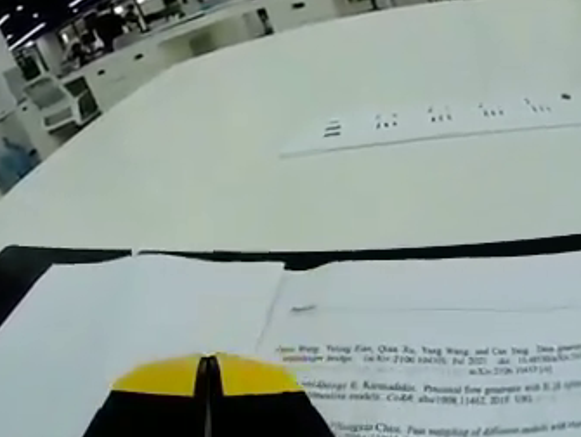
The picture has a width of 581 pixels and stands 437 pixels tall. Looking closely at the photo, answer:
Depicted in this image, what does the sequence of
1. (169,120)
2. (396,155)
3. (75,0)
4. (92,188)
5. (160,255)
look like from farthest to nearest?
(75,0)
(169,120)
(92,188)
(396,155)
(160,255)

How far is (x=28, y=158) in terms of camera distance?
298.9 centimetres

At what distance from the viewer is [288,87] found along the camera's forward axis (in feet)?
1.303

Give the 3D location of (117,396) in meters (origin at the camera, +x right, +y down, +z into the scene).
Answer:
(-0.039, 0.043, 0.073)

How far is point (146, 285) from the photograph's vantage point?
0.581 ft

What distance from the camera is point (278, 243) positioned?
186 mm

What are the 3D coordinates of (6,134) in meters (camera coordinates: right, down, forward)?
(-3.165, -0.957, 3.142)

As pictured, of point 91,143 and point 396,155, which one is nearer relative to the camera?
point 396,155

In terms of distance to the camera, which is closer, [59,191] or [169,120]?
[59,191]

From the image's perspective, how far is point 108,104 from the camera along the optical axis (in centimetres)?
234.8

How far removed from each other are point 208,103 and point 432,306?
399mm

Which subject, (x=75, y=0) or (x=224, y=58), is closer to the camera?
(x=224, y=58)

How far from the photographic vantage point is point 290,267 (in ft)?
0.548

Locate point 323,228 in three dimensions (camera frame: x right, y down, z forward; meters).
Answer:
(0.017, 0.005, 0.187)

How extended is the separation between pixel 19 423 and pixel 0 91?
459.3 centimetres

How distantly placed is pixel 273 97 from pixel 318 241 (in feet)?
0.812

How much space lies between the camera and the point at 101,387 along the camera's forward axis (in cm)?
12.6

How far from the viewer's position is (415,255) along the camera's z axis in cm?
15.4

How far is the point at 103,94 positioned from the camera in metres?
2.298

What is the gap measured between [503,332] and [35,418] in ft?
0.614

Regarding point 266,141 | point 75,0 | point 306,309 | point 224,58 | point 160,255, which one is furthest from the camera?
point 75,0

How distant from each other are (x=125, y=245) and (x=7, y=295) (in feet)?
0.350

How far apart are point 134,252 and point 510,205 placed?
0.218 meters
